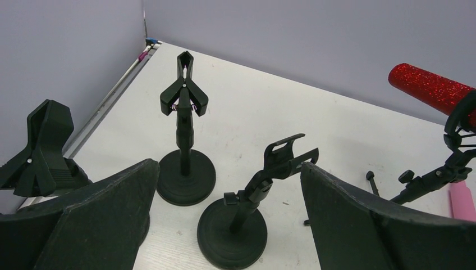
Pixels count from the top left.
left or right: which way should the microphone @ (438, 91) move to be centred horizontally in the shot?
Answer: Left
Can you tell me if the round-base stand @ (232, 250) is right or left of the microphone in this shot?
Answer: Left
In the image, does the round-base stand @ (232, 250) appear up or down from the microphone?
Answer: Down
